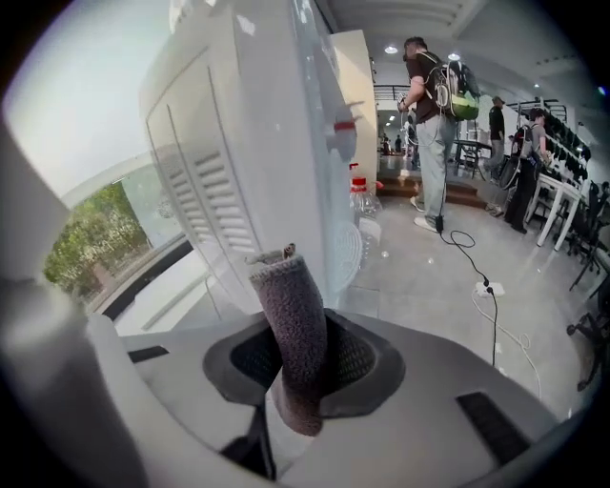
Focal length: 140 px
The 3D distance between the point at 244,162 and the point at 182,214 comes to 17.7 centimetres.
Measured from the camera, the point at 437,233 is 104.8 centimetres away.
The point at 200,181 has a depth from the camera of 14.7 centimetres.
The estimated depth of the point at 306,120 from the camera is 8.5 centimetres.
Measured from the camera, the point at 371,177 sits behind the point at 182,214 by 110.7 centimetres.
